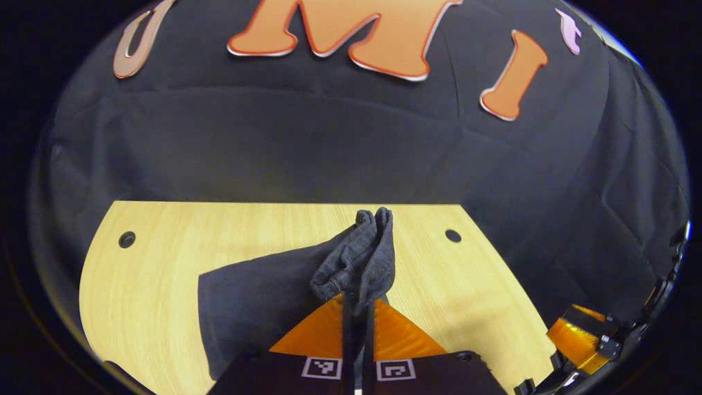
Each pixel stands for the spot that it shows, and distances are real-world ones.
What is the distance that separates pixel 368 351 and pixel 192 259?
428mm

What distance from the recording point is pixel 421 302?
402 millimetres

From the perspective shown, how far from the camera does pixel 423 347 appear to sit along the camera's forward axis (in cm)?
7.5

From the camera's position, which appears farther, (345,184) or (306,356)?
(345,184)

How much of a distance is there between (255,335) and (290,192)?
379 millimetres

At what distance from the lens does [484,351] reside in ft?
0.969

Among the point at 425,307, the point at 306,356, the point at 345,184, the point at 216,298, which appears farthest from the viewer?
the point at 345,184

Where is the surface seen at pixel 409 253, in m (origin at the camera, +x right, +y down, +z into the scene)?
(0.145, 0.156, 0.514)

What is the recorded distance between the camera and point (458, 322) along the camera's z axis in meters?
0.364

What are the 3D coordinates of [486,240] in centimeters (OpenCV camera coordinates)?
(45.0, 15.8, 62.3)

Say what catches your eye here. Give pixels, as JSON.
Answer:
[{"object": "pale wood-grain tabletop", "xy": [147, 279]}, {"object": "dark denim jeans", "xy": [360, 265]}]

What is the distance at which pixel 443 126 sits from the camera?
0.475m

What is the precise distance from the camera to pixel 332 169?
20.23 inches

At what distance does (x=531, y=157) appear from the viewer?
605 millimetres

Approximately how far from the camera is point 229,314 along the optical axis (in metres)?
0.266

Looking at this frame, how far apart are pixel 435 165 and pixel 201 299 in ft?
2.124

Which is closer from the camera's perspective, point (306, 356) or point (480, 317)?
point (306, 356)

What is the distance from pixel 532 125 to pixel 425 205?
1.626ft
